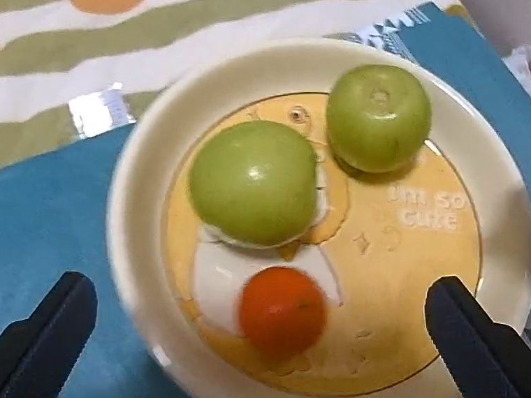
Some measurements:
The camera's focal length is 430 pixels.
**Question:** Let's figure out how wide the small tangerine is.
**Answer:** ~0.036 metres

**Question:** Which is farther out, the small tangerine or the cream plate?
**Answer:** The cream plate

